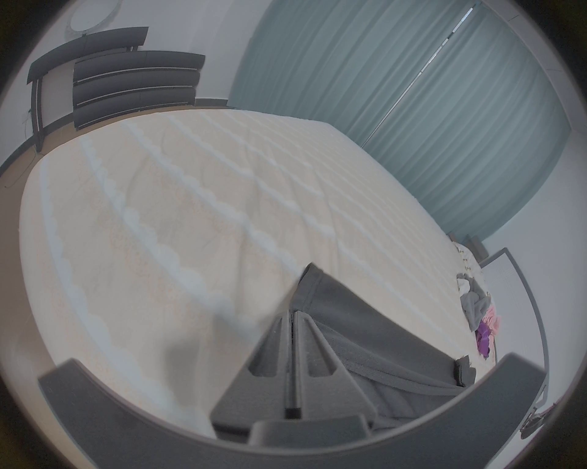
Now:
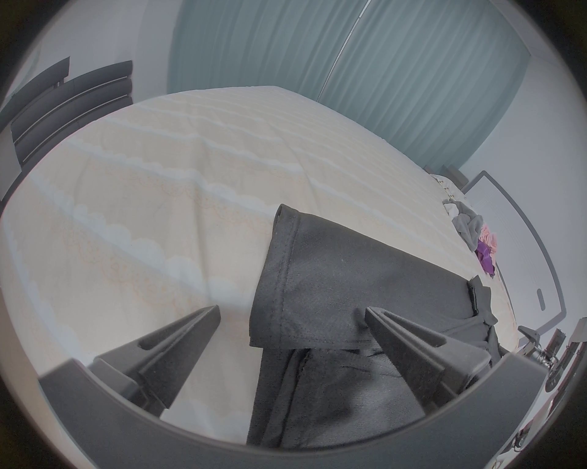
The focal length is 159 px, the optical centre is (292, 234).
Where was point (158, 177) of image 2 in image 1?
[212, 209]
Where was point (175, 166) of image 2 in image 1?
[228, 202]
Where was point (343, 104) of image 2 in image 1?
[386, 156]
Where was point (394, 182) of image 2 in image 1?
[414, 251]
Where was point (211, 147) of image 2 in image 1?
[262, 188]
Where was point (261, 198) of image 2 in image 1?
[294, 255]
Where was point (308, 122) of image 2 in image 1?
[350, 174]
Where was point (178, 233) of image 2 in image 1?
[222, 272]
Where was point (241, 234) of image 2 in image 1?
[271, 286]
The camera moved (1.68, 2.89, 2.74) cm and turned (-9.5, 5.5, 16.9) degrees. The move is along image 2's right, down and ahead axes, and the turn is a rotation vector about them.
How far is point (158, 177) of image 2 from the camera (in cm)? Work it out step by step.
Match in image 1: (212, 209)
Lens distortion: too large to triangulate
Depth by eye ≈ 11.3 cm
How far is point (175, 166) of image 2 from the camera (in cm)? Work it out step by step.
Match in image 1: (228, 202)
Lens distortion: too large to triangulate
Depth by eye ≈ 12.8 cm
